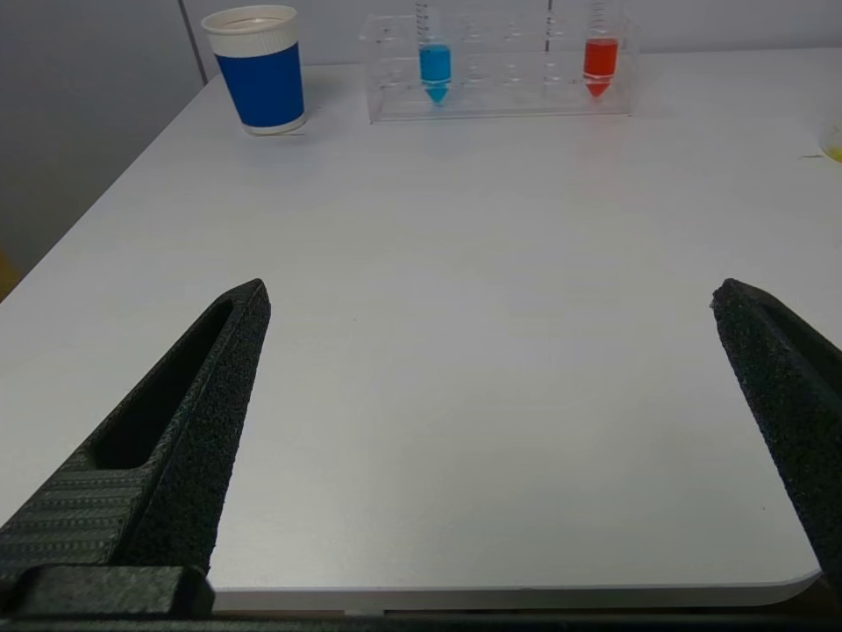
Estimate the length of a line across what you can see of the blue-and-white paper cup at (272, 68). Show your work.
True span: about 6.4 cm
Endpoints: (223, 73), (299, 66)
Span in the image = sqrt((299 - 223)^2 + (73 - 66)^2) = 76 px
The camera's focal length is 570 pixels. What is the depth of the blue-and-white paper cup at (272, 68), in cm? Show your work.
Depth = focal length * true span / span in the image = 570 * 6.4 / 76 = 48.0 cm
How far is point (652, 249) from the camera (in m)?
0.362
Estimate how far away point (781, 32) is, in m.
0.642
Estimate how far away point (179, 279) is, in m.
0.357
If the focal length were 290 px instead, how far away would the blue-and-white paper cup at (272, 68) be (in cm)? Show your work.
Depth = focal length * true span / span in the image = 290 * 6.4 / 76 = 24.4 cm
